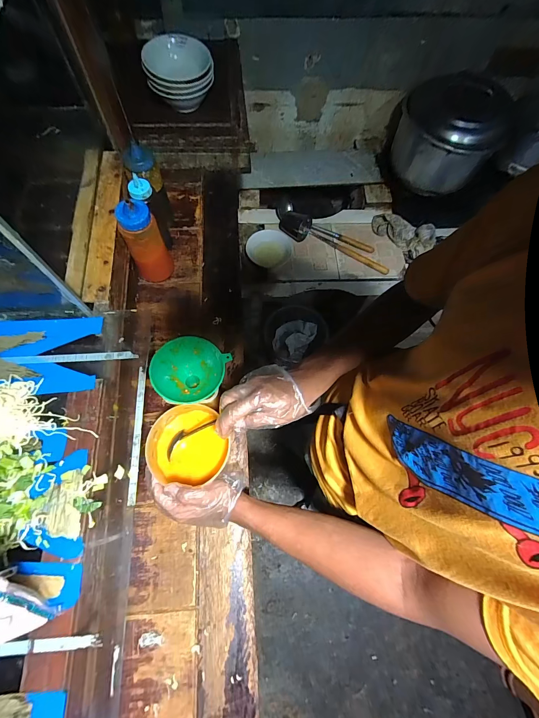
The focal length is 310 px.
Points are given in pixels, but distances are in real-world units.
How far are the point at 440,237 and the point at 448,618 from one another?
4.435ft

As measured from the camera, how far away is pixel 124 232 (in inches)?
22.33

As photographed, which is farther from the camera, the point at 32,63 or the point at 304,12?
the point at 304,12

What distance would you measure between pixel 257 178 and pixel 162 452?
1.058m

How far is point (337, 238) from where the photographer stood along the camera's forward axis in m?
1.152

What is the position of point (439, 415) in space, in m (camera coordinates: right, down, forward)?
(0.149, 0.049, 0.275)

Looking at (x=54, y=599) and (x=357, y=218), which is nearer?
(x=54, y=599)

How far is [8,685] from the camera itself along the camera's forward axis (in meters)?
0.359

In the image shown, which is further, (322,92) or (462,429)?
(322,92)

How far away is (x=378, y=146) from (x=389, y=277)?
0.610 m

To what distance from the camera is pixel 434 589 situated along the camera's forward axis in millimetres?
324

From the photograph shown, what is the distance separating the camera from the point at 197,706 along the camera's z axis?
18.24 inches

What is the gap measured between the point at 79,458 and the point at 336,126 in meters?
1.435

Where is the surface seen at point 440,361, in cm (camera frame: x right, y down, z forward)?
(15.6, 0.2, 28.5)

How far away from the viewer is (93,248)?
0.574 m

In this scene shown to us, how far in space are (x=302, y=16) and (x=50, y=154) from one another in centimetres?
85.1

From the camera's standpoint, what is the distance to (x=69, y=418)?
0.465m

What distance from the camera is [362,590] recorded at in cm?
36.7

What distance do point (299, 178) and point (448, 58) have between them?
0.584 metres

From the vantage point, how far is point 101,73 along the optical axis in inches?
24.48

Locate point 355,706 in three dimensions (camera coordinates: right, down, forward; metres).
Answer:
(0.313, 1.268, 1.145)

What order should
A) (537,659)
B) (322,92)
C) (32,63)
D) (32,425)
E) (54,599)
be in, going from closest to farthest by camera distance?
1. (537,659)
2. (54,599)
3. (32,425)
4. (32,63)
5. (322,92)

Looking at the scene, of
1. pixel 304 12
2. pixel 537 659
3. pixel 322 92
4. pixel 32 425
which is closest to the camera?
pixel 537 659
